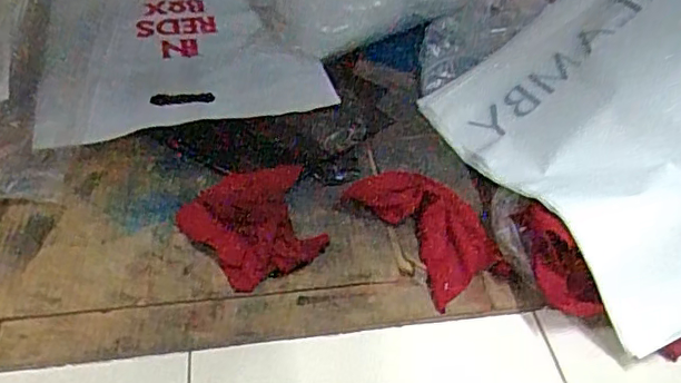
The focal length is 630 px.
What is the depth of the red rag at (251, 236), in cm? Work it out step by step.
Edges: (177, 226), (303, 166)
Physical span ≈ 13.5 cm
Span in the image = sqrt((303 - 177)^2 + (226 - 166)^2) = 140 px
Depth = focal length * physical span / span in the image = 630 * 13.5 / 140 = 60.8 cm
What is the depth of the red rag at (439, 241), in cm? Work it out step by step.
Edges: (367, 176), (464, 290)
Physical span ≈ 14.4 cm
Span in the image = sqrt((464 - 367)^2 + (290 - 176)^2) = 150 px
Depth = focal length * physical span / span in the image = 630 * 14.4 / 150 = 60.5 cm
